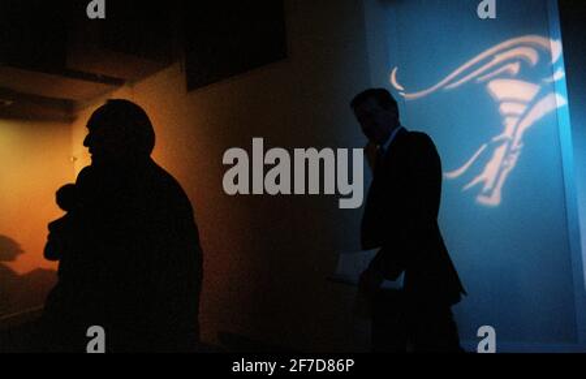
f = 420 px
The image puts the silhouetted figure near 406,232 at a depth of 1.90 m.
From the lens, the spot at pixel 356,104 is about 2.13 m away.
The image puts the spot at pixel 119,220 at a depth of 2.10 m.
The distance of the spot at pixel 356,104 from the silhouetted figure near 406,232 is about 0.69 m.
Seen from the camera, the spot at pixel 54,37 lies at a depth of 2.26 m.
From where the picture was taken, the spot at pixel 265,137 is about 2.20 m away.
